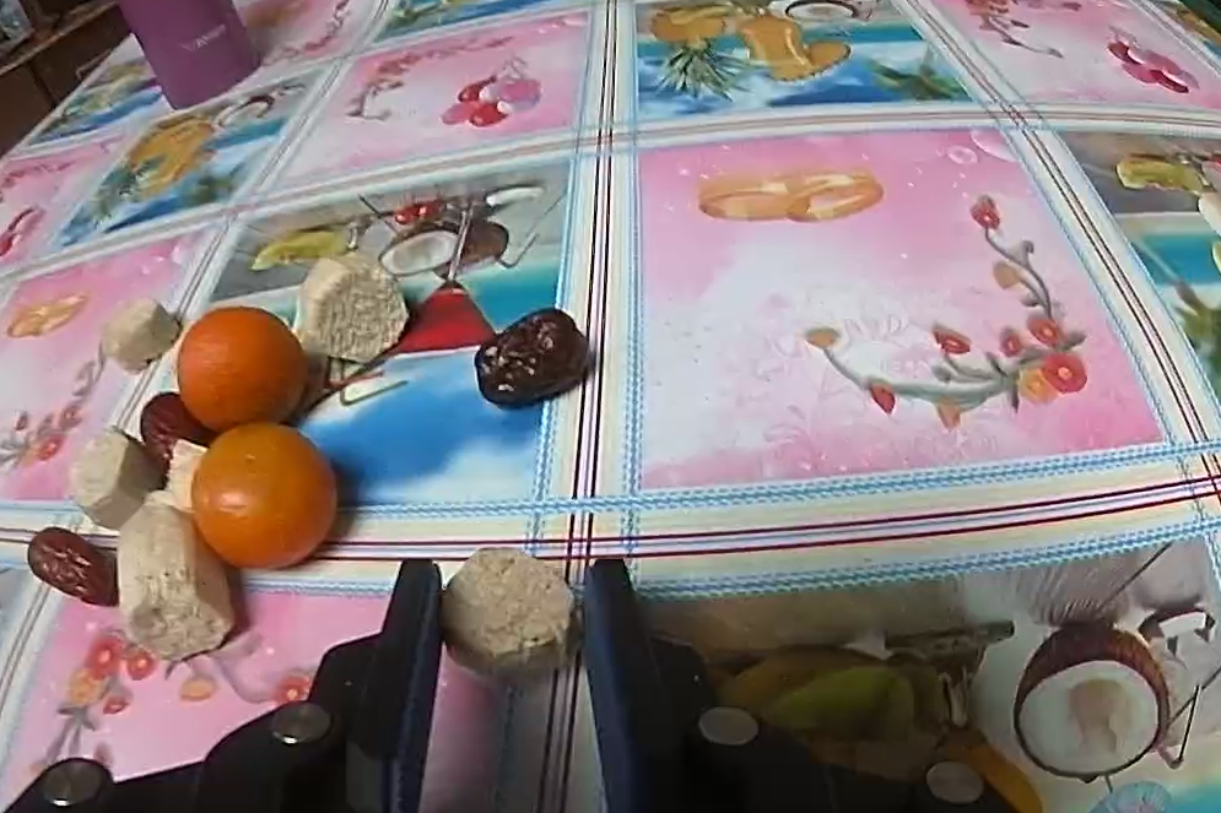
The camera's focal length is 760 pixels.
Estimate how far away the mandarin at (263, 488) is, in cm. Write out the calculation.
Actual size ≈ 3.0 cm
Edge pixels: (263, 423), (263, 568)
Apparent size = 568 - 423 = 145 px
Distance from the camera = focal length · actual size / apparent size = 760 · 3.0 / 145 = 15.7 cm
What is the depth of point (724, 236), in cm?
19.4
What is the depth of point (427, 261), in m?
0.219
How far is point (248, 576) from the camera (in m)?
0.160
